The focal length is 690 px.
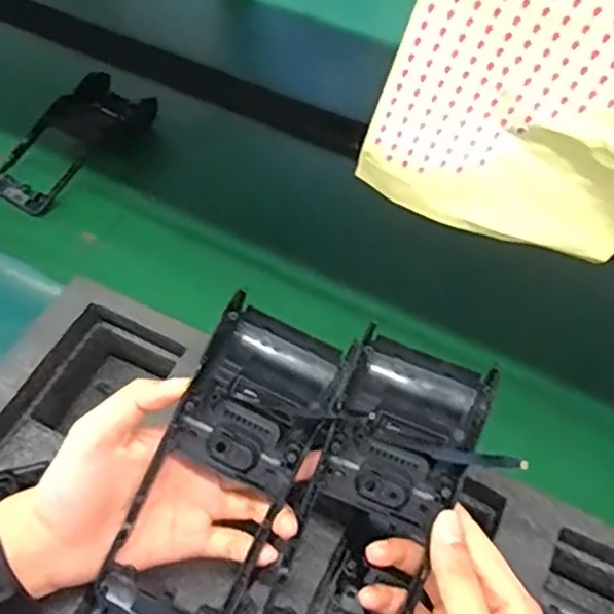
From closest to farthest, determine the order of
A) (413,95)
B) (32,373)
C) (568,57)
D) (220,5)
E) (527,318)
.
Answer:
(568,57) → (413,95) → (32,373) → (527,318) → (220,5)

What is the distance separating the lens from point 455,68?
267 millimetres

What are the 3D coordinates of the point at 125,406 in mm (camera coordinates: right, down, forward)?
(-94, 51, 355)

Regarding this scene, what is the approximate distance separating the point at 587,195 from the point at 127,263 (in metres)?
0.457

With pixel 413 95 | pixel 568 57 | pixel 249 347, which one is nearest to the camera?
pixel 568 57

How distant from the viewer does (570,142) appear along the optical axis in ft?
0.899

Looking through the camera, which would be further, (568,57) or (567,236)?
(567,236)

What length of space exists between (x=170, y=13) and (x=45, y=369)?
100.0cm

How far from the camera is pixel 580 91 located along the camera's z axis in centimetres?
25.6

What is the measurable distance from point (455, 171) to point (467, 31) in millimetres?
64

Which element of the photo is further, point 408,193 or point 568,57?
point 408,193

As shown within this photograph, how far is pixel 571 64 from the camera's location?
0.820ft

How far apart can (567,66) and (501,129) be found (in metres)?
0.038

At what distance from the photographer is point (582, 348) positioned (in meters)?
0.749

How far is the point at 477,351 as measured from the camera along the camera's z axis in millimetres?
652

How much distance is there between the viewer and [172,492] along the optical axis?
1.246 ft

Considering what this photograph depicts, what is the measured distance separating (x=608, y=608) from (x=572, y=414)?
182 mm

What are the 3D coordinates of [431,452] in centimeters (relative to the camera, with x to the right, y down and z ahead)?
(6.4, 7.5, 35.8)

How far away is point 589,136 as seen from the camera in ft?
0.877

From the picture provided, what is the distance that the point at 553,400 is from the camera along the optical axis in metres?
0.613

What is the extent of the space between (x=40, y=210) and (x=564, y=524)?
0.527 m

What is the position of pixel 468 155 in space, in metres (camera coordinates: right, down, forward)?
(0.069, -0.065, 0.295)

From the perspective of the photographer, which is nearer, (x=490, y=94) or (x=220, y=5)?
(x=490, y=94)
